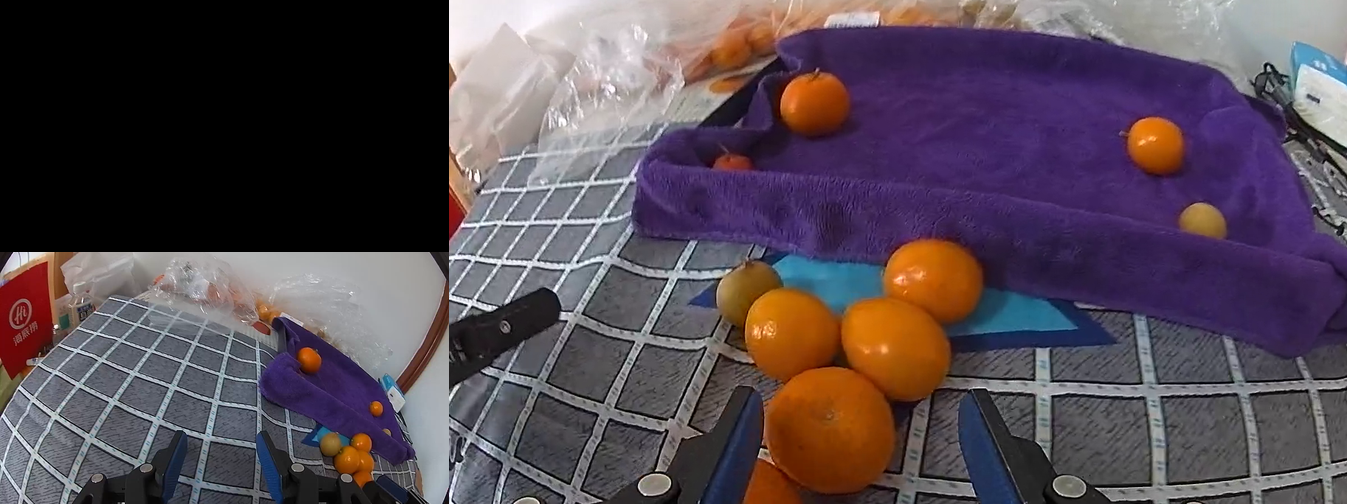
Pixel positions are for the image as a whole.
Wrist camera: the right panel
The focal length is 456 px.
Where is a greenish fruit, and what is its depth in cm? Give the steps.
Location: (748, 289)
Endpoints: (721, 317), (768, 265)
Span in pixels = √((768 - 721)² + (317 - 265)²) = 70 px
True span ≈ 2.8 cm
Depth = focal length × true span / span in pixels = 456 × 2.8 / 70 = 18.2 cm
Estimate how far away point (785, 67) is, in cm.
30.1
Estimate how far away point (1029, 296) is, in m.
0.173
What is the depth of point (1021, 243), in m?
0.161
